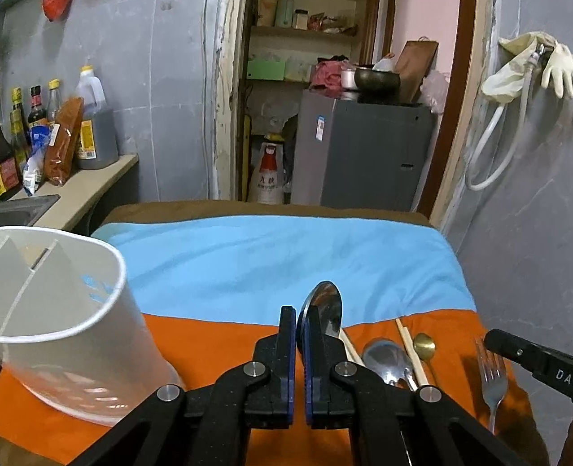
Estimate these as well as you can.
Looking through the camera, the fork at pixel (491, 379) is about seventeen centimetres away.
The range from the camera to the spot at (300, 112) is one hundred thirty-five centimetres.
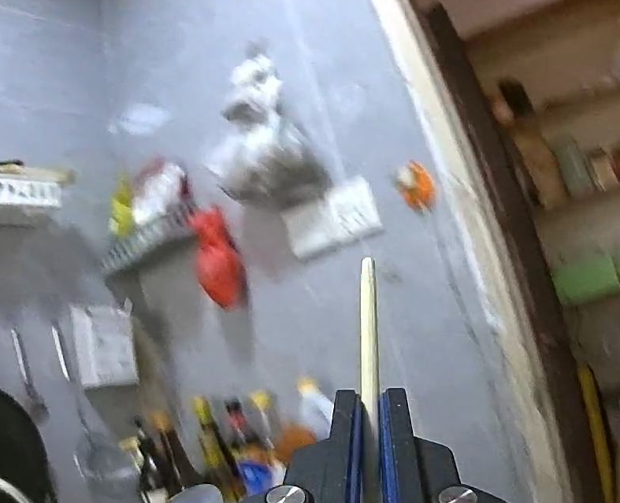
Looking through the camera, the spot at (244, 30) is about ninety-five centimetres away.
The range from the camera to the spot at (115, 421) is ninety-three centimetres.
